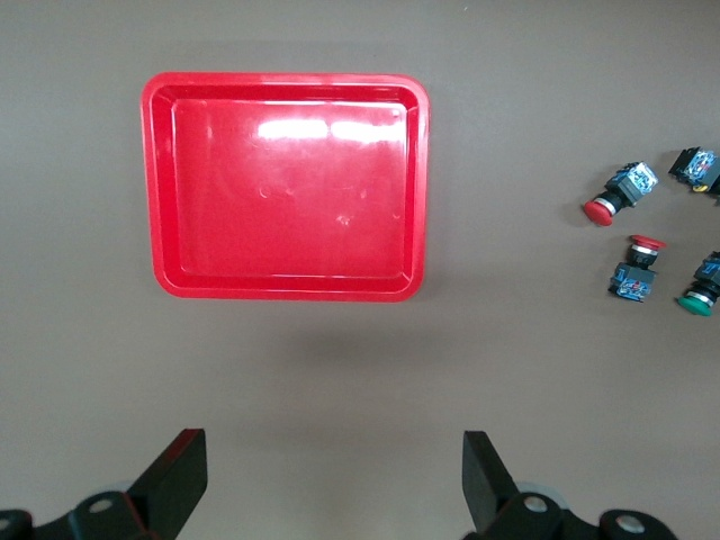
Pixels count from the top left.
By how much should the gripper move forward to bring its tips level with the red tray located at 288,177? 38.9 centimeters
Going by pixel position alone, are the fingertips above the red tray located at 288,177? no
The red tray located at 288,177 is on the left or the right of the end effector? left
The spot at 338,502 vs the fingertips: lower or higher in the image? lower
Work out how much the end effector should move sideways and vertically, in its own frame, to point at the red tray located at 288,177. 8.3 centimeters left, 14.9 centimeters up
